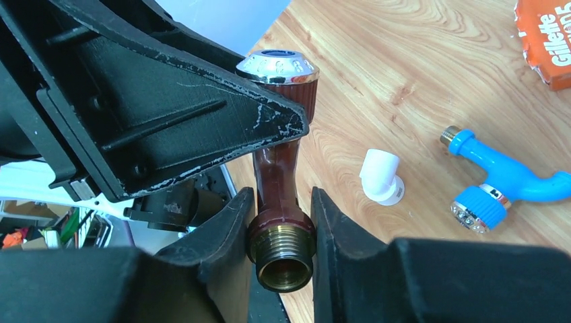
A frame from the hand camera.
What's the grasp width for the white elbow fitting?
34 mm
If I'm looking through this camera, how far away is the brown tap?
119 mm
